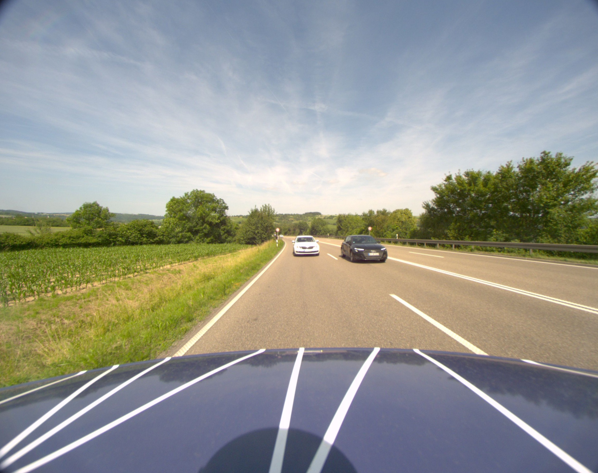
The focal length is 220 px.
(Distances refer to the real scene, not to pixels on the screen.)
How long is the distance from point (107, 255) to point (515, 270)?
2710cm

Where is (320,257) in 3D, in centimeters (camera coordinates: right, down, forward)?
(147, 147, 1513)

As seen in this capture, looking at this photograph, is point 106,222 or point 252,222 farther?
point 252,222

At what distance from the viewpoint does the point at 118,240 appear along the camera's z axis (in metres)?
31.9

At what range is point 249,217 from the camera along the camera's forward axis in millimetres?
54453

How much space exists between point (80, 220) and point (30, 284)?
26146 mm

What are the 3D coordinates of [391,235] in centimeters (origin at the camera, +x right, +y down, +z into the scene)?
(1488, -14, 3565)

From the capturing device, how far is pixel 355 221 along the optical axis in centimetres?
5856

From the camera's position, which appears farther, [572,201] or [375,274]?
[572,201]

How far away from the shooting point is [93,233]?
2910cm

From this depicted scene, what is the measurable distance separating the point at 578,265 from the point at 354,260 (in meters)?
9.70

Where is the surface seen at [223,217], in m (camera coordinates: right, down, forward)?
(-17.13, -4.28, 50.65)

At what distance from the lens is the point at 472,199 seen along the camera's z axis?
19.6 metres

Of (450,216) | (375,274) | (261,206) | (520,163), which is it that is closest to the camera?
(375,274)

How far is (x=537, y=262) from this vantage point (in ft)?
36.0

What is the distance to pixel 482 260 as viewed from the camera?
12.3 meters

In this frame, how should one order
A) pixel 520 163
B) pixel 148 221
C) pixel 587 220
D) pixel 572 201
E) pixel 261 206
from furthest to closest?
pixel 261 206 → pixel 148 221 → pixel 520 163 → pixel 572 201 → pixel 587 220

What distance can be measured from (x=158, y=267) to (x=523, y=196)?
27.6 meters

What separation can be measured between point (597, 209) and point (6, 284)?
1206 inches

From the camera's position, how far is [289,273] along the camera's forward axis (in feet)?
30.8

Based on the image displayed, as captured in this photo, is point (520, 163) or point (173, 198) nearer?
point (520, 163)

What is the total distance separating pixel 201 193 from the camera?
46073mm

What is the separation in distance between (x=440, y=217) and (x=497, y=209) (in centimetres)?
566
